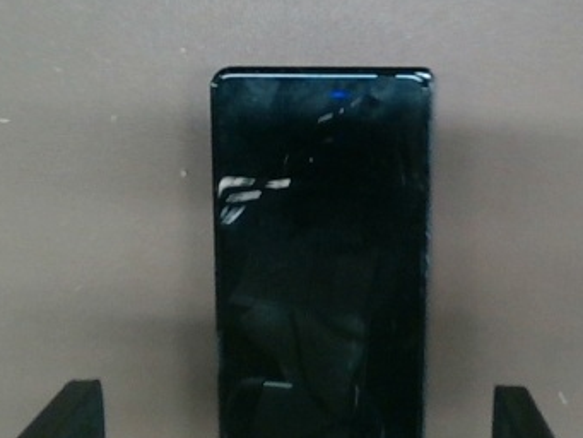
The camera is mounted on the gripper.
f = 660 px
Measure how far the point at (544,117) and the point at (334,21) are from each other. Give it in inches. ~3 in
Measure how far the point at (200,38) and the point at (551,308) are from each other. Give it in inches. ~6 in
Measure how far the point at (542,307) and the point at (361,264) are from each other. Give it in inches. ~3 in
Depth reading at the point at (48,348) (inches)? ~10 in
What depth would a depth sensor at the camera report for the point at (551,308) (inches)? ~9 in
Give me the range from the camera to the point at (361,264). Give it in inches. ~8 in
